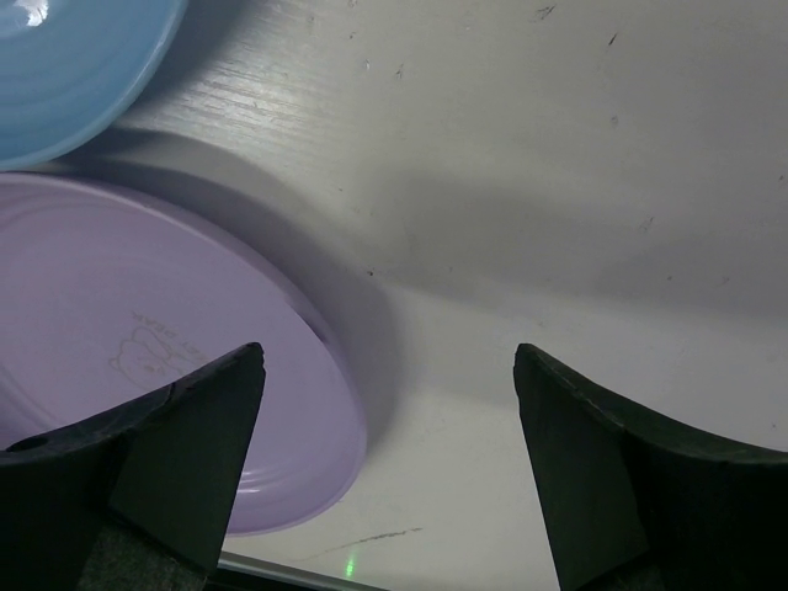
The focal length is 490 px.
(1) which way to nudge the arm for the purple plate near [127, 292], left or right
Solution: left
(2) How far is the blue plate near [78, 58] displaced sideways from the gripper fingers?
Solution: 8.8 centimeters to the left
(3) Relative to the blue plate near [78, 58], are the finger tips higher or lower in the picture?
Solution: lower
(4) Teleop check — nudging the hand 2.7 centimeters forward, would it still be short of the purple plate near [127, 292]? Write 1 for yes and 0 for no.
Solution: 1
